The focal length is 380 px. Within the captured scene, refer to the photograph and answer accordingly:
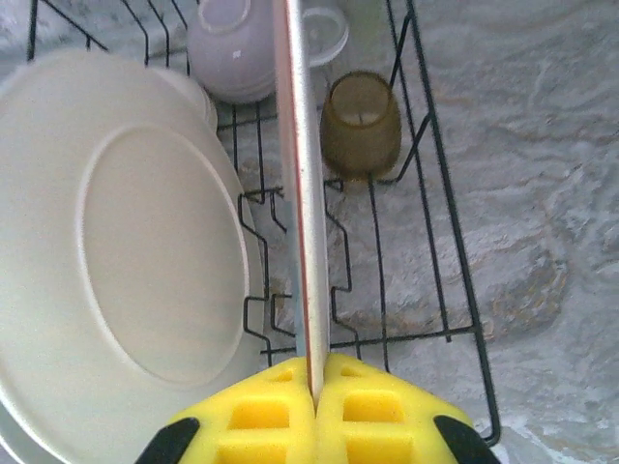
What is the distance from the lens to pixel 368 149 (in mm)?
291

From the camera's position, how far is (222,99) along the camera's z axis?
378mm

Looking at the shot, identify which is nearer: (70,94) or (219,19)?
(70,94)

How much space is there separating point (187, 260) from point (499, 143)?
300 millimetres

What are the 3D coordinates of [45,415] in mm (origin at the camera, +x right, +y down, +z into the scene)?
(-101, 70, 143)

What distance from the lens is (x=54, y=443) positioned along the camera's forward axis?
14.5 cm

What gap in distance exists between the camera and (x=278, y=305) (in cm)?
35.9

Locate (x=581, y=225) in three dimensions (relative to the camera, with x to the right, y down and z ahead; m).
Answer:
(0.236, -0.006, 0.326)

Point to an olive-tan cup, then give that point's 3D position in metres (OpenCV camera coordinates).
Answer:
[360,120], at (0.036, -0.082, 0.277)

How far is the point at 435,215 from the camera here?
351 millimetres

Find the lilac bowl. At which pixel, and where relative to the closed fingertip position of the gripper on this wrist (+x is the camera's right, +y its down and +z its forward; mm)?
[233,43], offset (-70, -203, 240)

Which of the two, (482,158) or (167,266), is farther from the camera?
(482,158)

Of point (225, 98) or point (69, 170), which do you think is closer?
point (69, 170)

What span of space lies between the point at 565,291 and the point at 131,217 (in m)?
0.34

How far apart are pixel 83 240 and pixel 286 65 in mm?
145

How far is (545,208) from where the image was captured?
33.4cm

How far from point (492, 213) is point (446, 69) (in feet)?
0.52

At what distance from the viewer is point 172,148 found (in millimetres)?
255

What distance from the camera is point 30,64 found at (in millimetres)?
171
